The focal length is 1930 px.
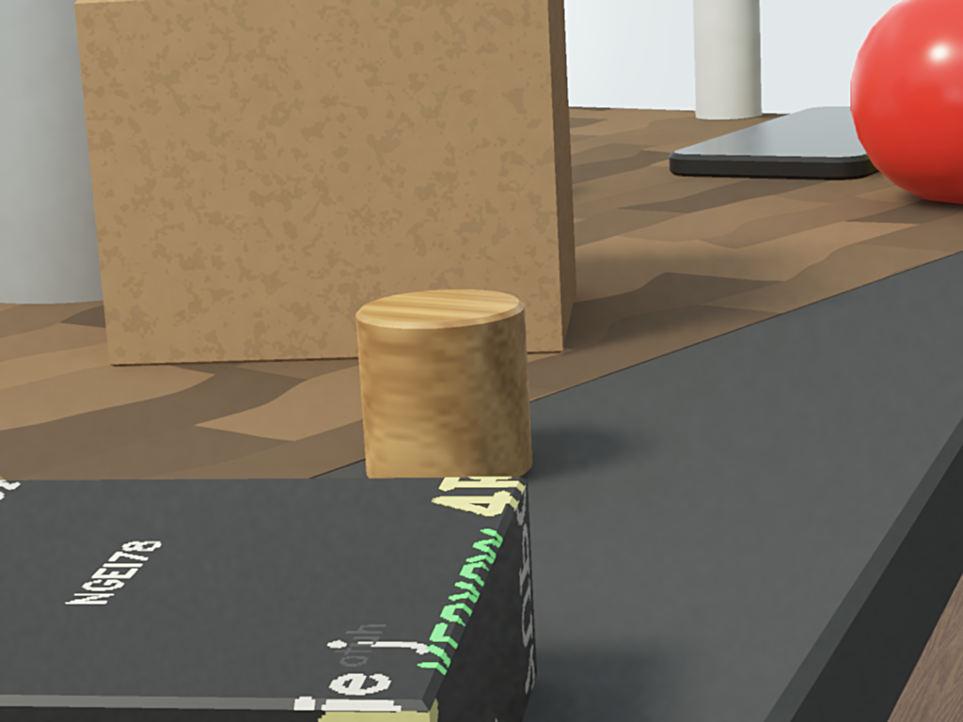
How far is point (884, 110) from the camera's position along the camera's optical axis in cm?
58.8

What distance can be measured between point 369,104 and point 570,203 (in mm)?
79

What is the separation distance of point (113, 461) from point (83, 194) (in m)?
0.169

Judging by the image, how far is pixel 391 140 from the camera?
42.9cm

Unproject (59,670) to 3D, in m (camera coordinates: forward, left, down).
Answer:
(0.191, 0.042, 0.031)

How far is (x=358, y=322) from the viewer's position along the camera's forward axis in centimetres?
34.0

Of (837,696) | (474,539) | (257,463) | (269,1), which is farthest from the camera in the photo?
(269,1)

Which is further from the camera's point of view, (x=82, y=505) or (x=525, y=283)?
(x=525, y=283)

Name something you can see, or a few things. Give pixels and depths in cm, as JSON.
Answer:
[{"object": "cylinder", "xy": [445, 384], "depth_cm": 33.2}]

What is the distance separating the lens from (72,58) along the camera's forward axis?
513 mm

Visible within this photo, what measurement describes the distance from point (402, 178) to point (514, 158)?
26 mm

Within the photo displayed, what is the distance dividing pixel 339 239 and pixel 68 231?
0.390 feet

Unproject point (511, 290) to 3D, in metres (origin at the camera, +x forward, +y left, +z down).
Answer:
(0.434, -0.007, -0.016)

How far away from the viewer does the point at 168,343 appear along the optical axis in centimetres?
44.4

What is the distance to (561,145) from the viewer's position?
45.8 centimetres

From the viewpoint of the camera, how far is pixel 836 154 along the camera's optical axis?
2.223 feet

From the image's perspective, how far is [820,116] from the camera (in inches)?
31.30

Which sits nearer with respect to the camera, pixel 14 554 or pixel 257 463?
pixel 14 554
